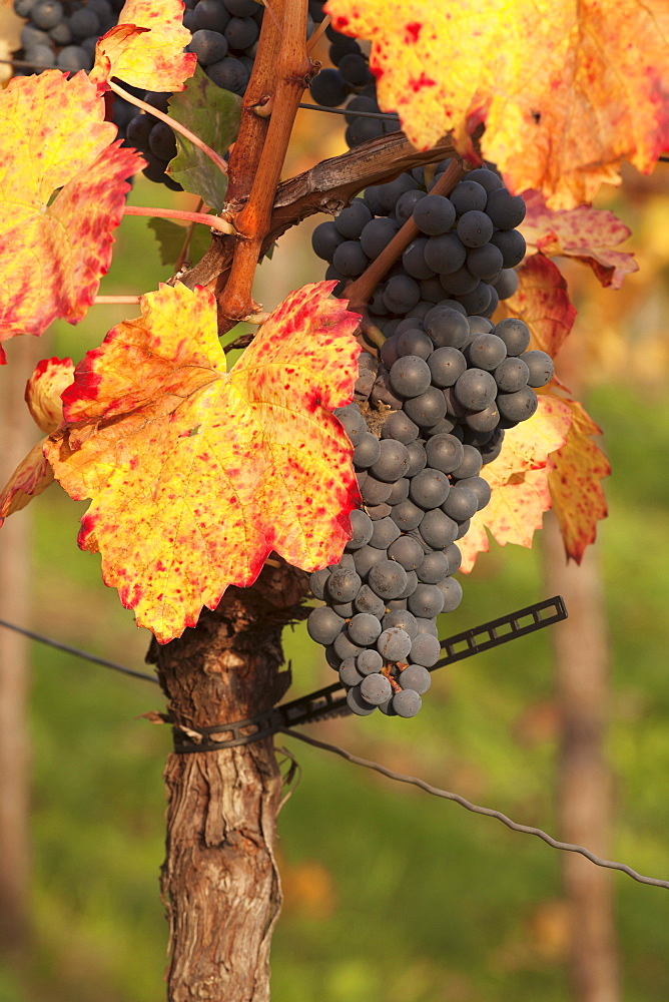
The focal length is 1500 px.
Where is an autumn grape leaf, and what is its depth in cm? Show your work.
Location: (211, 450)
Opposite edges: (118, 591), (328, 282)
Apparent span = √((328 - 118)² + (591 - 282)²) = 374 px
Real span ≈ 11.9 cm
Depth = focal length × real span / apparent span = 1500 × 11.9 / 374 = 47.7 cm
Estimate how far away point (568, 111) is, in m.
0.422
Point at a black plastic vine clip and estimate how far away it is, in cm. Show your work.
Location: (337, 691)
Opposite edges: (180, 752), (565, 607)
Apparent span = √((565 - 180)² + (752 - 607)²) = 411 px
Real span ≈ 16.3 cm
Depth = focal length × real span / apparent span = 1500 × 16.3 / 411 = 59.5 cm
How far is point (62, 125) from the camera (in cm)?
46.9
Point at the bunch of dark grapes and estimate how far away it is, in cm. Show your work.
Location: (419, 498)
Opposite edges: (356, 711), (473, 318)
Apparent span = √((473 - 356)² + (711 - 318)²) = 410 px
Real span ≈ 13.9 cm
Depth = focal length × real span / apparent span = 1500 × 13.9 / 410 = 50.9 cm
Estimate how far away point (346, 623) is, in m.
0.512
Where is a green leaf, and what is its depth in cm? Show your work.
Location: (209, 128)
Opposite edges: (199, 67), (204, 203)
Apparent span = √((204 - 199)² + (203 - 67)²) = 136 px
Real span ≈ 4.9 cm
Depth = focal length × real span / apparent span = 1500 × 4.9 / 136 = 54.0 cm
